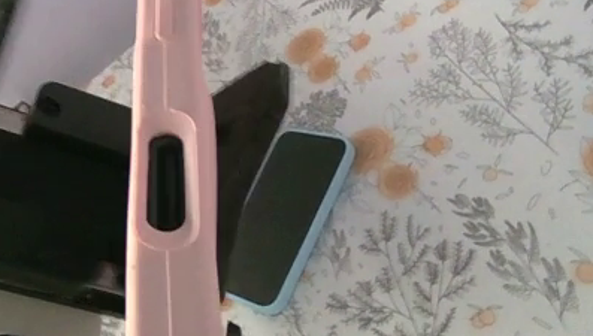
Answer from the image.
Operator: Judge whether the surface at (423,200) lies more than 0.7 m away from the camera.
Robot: No
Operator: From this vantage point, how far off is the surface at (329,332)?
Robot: Approx. 45.8 cm
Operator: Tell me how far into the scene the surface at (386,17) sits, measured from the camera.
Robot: Approx. 58.6 cm
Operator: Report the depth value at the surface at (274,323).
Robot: Approx. 48.3 cm
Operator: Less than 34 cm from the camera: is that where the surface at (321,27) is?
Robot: No
